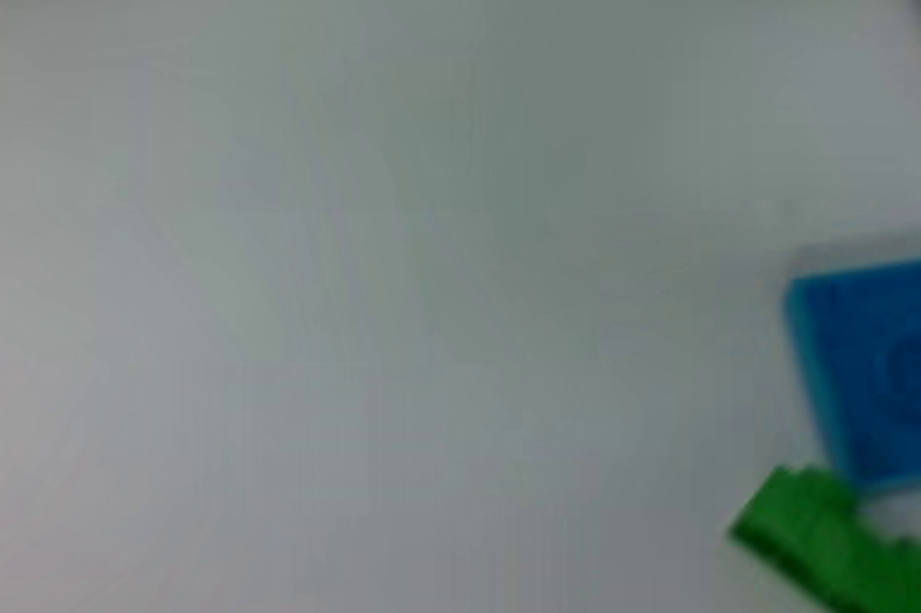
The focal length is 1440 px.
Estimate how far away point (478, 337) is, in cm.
22.9
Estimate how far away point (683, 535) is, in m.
0.216
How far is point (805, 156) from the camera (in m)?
0.242
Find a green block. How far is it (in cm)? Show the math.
Location: (888, 590)
Opposite edges: (826, 609), (881, 536)
Apparent size = √((881 − 826)² + (609 − 536)²) = 91 px
True size ≈ 1.3 cm
Distance = focal length × true size / apparent size = 1440 × 1.3 / 91 = 20.6 cm
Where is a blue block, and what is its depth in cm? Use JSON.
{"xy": [919, 366], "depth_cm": 21.6}
